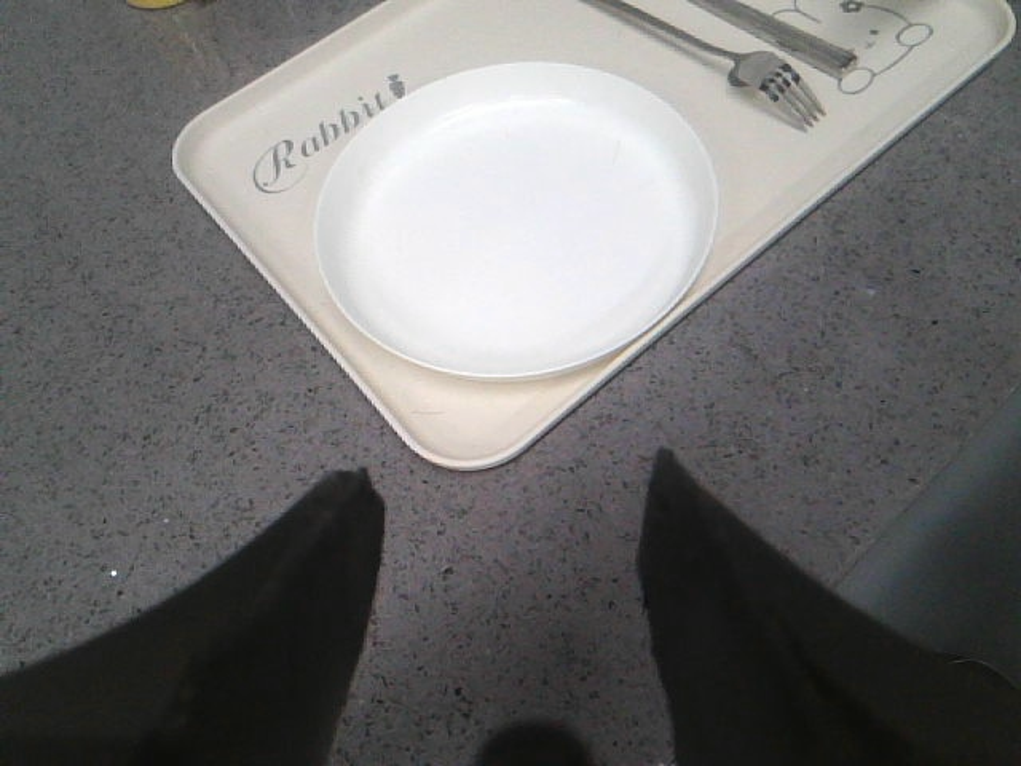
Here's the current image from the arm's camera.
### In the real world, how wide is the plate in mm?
182mm.

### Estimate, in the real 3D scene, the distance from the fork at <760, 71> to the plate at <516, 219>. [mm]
152mm.

